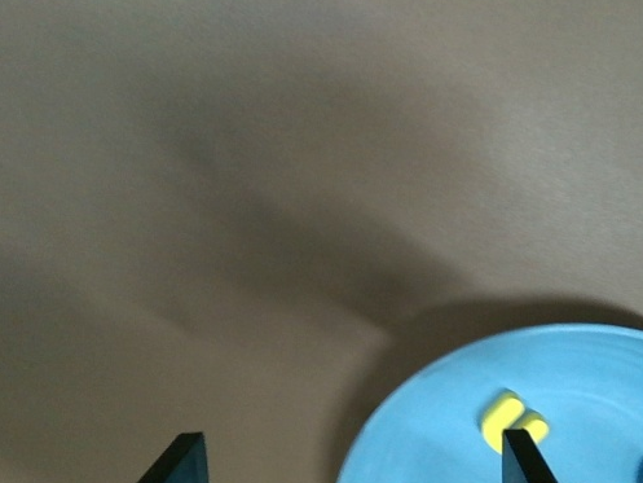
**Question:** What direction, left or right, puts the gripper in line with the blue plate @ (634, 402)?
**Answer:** Right, judging by the image.

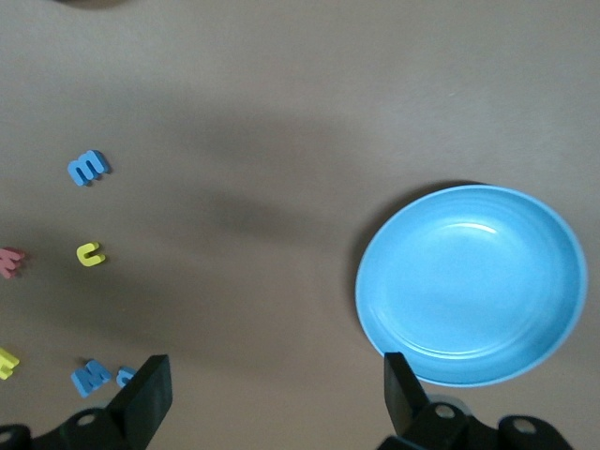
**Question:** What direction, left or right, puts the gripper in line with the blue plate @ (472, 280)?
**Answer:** Right, judging by the image.

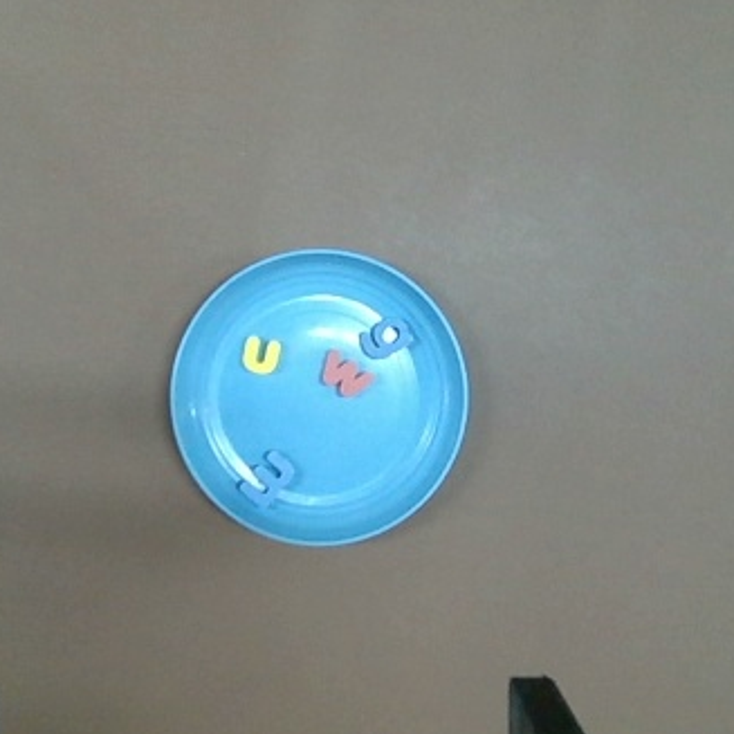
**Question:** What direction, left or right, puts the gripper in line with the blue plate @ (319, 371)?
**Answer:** Right, judging by the image.

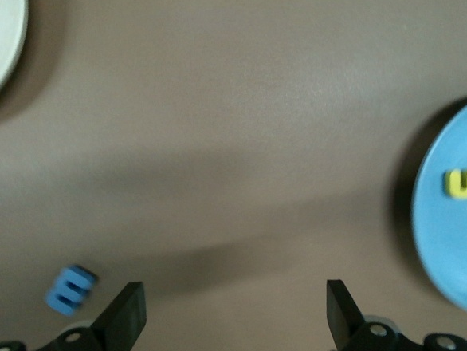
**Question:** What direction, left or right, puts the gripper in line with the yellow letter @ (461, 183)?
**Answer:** Right, judging by the image.

